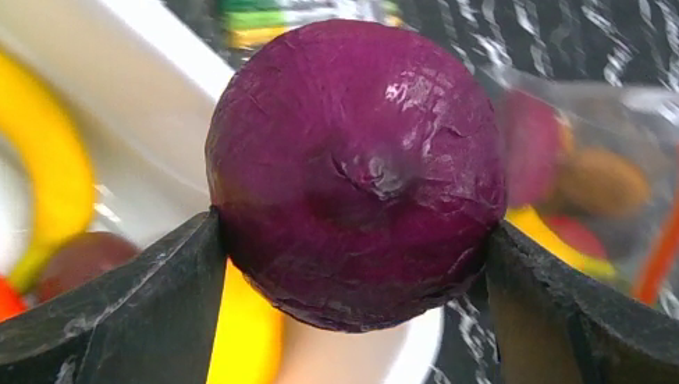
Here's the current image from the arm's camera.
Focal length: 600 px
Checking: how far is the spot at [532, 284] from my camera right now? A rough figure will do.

0.10 m

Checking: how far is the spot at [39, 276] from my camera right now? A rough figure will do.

0.31 m

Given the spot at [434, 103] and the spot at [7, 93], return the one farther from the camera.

the spot at [7, 93]

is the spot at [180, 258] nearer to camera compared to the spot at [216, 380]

yes

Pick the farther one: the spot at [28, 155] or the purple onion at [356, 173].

the spot at [28, 155]

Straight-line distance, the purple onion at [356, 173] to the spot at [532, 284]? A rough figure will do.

0.04 m

